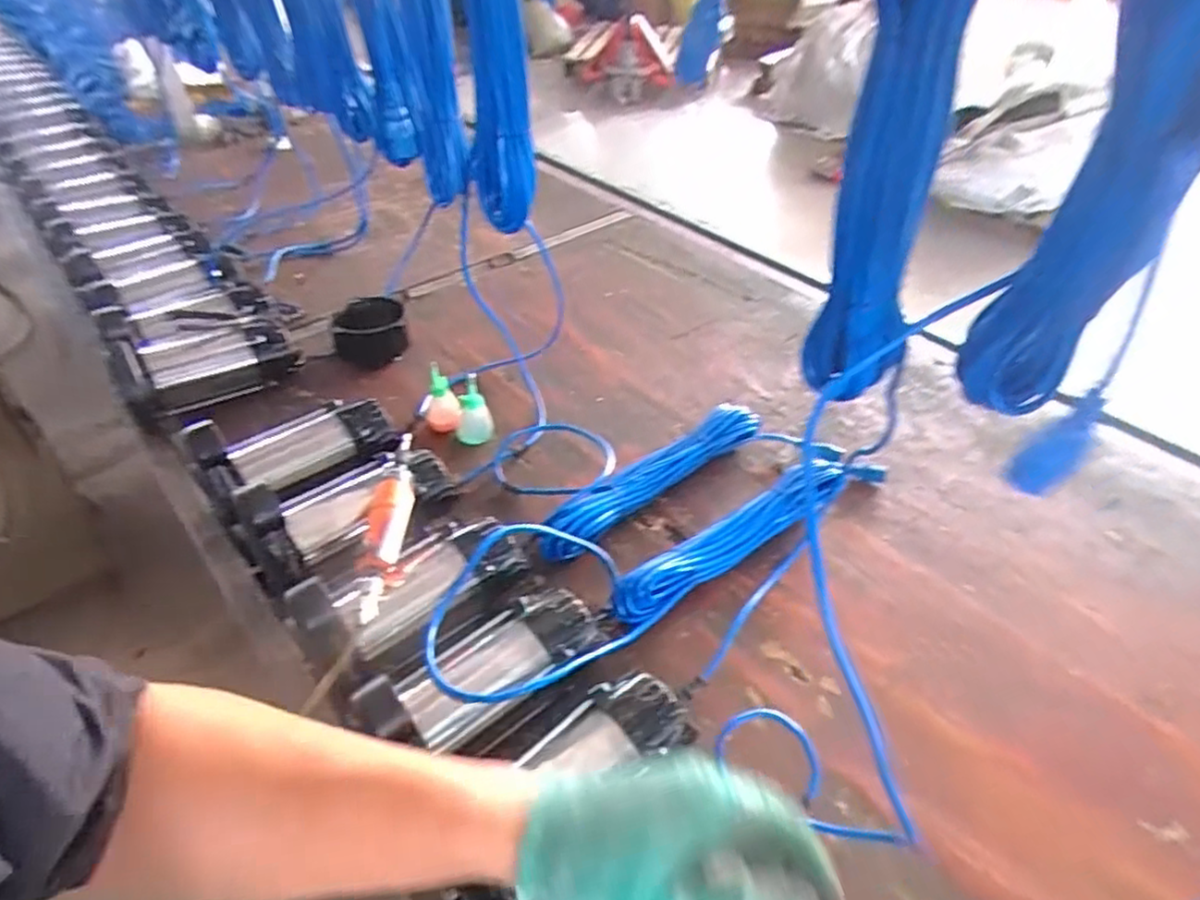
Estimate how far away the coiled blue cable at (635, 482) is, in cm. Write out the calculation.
Edges: (539, 551), (749, 409)
Real size ≈ 33.4 cm
Apparent size = sqrt((749 - 539)^2 + (551 - 409)^2) = 254 px
Focal length ≈ 680 px
Distance from the camera = focal length * real size / apparent size = 680 * 33.4 / 254 = 89.4 cm
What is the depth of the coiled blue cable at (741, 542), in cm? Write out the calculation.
Edges: (614, 613), (841, 466)
Real size ≈ 32.7 cm
Apparent size = sqrt((841 - 614)^2 + (613 - 466)^2) = 270 px
Distance from the camera = focal length * real size / apparent size = 680 * 32.7 / 270 = 82.4 cm
